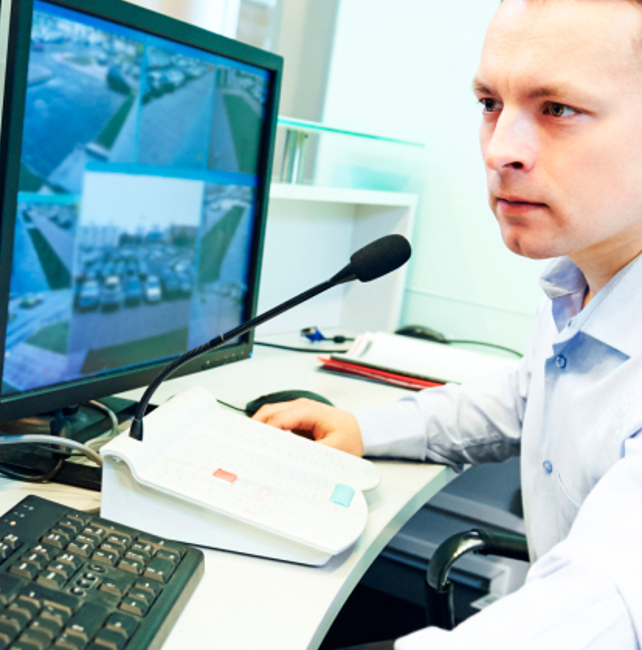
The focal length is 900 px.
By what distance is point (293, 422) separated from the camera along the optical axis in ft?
3.82

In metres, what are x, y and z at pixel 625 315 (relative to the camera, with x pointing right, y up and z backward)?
(0.31, 0.01, -0.93)

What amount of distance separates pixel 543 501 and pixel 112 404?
0.55 metres

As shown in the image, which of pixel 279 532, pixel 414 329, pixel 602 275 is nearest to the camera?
pixel 279 532

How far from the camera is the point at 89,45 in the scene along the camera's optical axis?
0.92 m

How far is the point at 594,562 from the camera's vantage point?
23.4 inches

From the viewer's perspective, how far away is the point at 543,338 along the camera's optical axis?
49.0 inches

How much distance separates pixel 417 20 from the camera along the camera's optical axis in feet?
7.75

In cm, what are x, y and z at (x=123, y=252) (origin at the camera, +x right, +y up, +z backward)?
(-22, 8, -103)

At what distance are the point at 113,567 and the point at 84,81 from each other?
1.66 feet

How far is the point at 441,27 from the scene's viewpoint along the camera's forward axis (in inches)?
91.8

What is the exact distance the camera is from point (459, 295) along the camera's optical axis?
7.76ft

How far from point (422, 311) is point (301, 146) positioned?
2.19ft

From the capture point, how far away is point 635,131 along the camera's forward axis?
2.95ft

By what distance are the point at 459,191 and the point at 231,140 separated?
1231 millimetres

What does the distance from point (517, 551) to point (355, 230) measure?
1.29 meters

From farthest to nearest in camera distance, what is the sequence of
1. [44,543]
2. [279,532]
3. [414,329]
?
1. [414,329]
2. [279,532]
3. [44,543]

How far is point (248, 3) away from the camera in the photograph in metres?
2.65

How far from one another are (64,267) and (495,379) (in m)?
0.68

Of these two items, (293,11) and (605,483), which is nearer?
(605,483)

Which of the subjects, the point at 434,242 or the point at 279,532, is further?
the point at 434,242

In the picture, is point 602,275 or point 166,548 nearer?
point 166,548

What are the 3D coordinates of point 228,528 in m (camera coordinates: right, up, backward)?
(-0.08, -0.18, -0.80)
